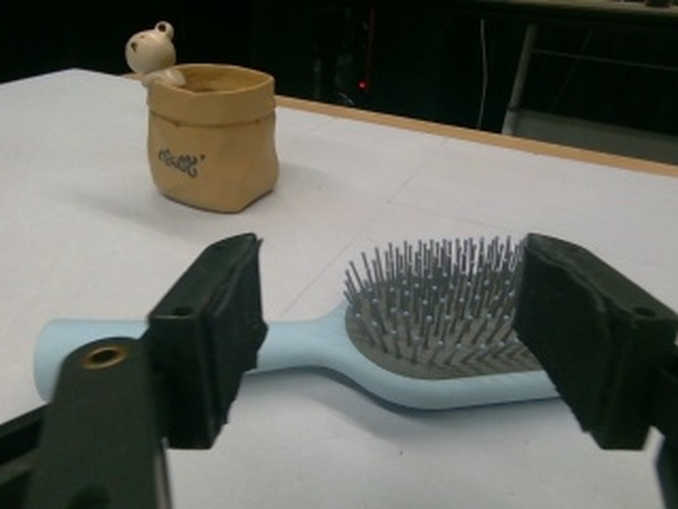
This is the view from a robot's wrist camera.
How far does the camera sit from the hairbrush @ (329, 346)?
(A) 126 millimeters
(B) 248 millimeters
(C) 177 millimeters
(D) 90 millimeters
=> (C)
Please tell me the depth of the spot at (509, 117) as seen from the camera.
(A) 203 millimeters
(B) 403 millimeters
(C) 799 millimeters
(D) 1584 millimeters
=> (D)
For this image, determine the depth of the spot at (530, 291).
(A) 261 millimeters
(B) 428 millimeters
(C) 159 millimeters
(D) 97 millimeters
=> (D)
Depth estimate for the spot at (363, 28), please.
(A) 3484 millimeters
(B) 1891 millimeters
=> (B)
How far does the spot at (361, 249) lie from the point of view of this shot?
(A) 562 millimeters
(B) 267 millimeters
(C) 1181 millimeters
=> (B)
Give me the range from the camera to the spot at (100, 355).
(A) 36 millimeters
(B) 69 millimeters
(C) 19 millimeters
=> (B)
